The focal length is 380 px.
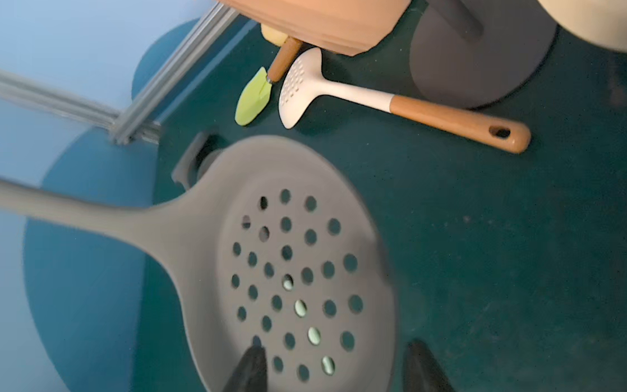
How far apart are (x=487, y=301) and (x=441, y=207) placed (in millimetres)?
81

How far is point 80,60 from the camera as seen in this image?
27.74 inches

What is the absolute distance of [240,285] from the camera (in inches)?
6.29

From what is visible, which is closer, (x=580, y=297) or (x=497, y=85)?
(x=580, y=297)

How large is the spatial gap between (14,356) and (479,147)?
762mm

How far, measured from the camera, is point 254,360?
9.0cm

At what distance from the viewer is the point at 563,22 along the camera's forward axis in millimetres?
188

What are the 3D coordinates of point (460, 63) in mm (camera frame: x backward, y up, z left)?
(-342, 117, -139)

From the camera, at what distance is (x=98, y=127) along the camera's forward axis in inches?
32.75

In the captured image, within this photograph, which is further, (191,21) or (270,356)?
(191,21)

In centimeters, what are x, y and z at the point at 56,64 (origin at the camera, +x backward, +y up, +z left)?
(-70.4, 23.5, 48.6)

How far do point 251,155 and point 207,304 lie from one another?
66 mm

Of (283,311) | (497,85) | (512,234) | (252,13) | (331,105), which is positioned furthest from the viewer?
(331,105)

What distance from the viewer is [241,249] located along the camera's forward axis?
0.157 meters

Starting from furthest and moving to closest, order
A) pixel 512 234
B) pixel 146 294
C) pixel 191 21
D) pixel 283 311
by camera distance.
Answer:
pixel 146 294, pixel 191 21, pixel 512 234, pixel 283 311

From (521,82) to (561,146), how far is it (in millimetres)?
60

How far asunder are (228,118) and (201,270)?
1.725 ft

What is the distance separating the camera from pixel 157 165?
2.847ft

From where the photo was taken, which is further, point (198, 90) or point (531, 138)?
point (198, 90)

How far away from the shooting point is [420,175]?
35.7cm

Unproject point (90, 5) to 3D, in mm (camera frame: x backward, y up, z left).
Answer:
(-605, 295, 369)

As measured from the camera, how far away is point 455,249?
322 mm

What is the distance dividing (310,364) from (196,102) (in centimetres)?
71.7
